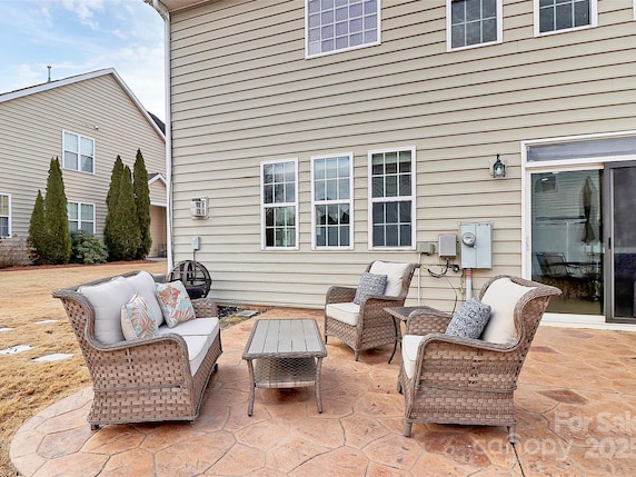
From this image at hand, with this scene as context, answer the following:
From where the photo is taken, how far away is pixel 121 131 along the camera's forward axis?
14378mm

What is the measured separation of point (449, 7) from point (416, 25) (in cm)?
47

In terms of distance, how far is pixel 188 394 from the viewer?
2.18 metres

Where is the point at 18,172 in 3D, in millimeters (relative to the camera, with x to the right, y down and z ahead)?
(-9460, -2071, 11140)

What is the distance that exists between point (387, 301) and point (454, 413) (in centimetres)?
152

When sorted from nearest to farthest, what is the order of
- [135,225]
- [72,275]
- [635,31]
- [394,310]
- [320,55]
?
1. [394,310]
2. [635,31]
3. [320,55]
4. [72,275]
5. [135,225]

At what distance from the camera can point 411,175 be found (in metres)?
5.18

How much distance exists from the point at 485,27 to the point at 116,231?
524 inches

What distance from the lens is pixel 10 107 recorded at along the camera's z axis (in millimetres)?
10774

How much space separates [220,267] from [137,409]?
427cm

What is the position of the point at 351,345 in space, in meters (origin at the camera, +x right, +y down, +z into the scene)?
(0.34, 1.06, 3.54)

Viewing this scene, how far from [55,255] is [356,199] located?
1085 centimetres

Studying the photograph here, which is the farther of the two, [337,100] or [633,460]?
[337,100]

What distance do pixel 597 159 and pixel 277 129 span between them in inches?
176

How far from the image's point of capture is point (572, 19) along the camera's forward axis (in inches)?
177

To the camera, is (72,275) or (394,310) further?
(72,275)

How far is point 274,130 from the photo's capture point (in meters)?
5.96

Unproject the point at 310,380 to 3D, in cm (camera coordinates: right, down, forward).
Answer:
(-5, 99, 249)

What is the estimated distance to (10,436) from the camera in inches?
84.6

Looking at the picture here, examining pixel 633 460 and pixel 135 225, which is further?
pixel 135 225

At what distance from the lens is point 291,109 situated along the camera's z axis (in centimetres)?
583

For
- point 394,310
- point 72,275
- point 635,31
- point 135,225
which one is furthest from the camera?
point 135,225

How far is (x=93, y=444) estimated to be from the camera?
81.9 inches
